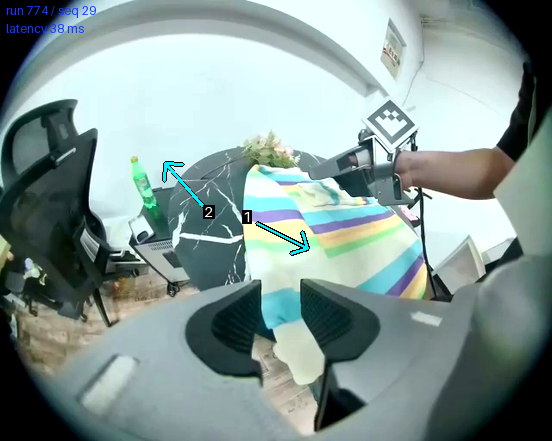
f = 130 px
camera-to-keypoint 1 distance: 184 mm.
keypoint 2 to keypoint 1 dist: 939 mm.
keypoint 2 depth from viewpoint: 623 mm.
